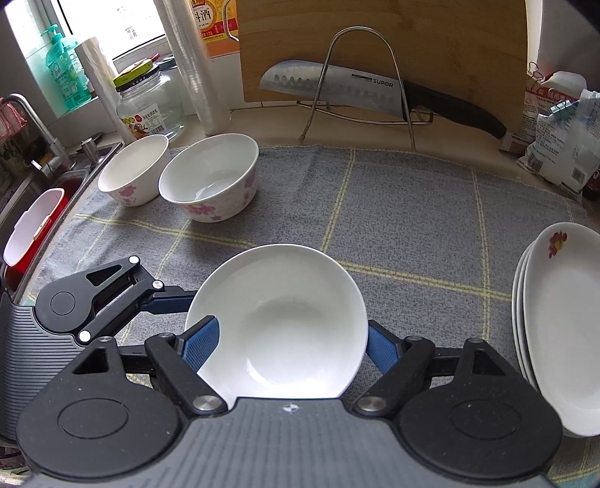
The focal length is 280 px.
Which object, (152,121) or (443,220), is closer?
(443,220)

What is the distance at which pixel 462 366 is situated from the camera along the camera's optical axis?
6.9cm

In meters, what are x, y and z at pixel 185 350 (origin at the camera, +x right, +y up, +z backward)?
(-0.041, -0.036, -0.098)

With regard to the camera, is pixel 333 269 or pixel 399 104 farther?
pixel 399 104

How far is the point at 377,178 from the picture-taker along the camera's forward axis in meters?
0.276

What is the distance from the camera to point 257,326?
16.6cm

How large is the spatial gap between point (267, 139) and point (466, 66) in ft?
0.896

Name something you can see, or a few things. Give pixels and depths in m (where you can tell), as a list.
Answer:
- wooden cutting board [413,45]: 0.212 m
- sink [76,178]: 0.464 m
- glass jar [150,101]
- knife [356,90]: 0.264 m
- grey cloth [413,210]: 0.245 m

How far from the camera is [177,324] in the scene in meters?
0.223

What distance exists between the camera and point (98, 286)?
144 millimetres

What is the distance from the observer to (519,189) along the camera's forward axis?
23.5 cm

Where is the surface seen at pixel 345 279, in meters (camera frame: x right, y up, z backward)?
(0.029, -0.012, -0.145)

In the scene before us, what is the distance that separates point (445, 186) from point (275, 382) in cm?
24.9

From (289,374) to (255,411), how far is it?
0.102 meters

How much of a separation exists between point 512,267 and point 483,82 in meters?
0.202

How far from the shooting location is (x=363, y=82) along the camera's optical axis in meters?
0.252

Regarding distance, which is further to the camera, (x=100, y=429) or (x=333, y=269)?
(x=333, y=269)

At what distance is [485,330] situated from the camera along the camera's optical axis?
0.562ft
